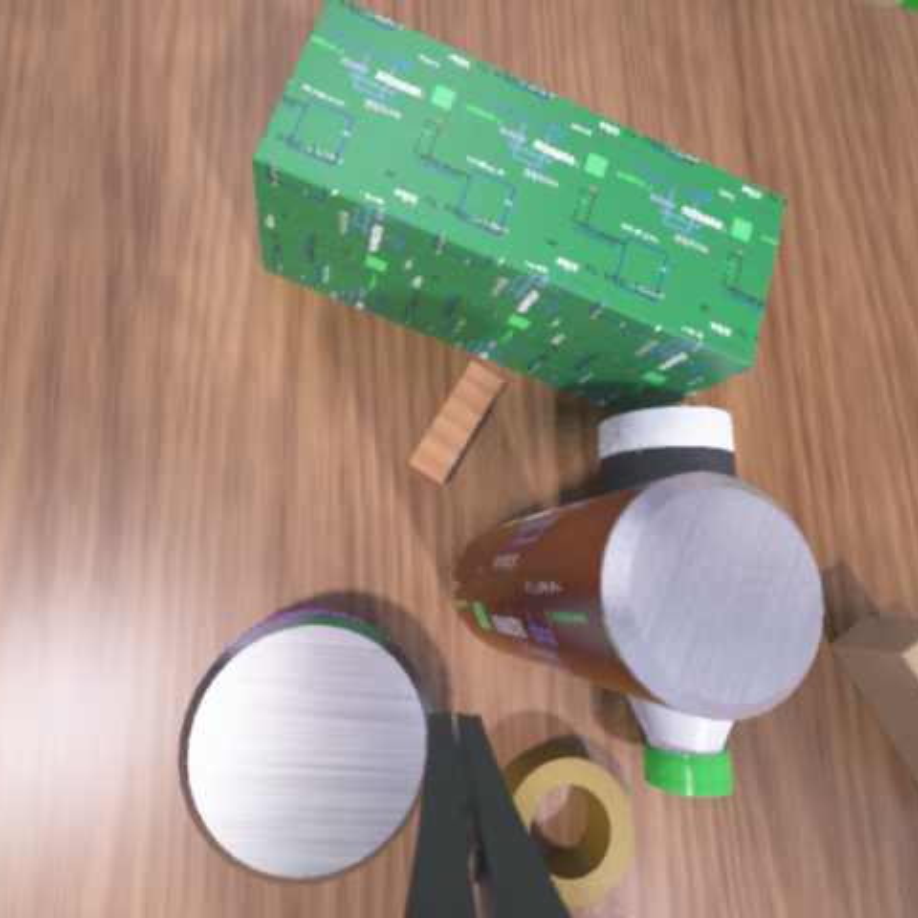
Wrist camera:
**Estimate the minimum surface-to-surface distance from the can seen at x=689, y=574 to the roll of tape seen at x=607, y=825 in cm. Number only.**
3.7

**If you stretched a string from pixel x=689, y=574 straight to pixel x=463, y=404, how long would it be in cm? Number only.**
13.7

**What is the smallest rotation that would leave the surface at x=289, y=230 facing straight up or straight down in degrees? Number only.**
90

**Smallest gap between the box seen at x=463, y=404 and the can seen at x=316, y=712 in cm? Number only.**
6.1

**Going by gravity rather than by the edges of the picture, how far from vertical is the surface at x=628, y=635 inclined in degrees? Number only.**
45

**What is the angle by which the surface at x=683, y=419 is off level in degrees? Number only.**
15

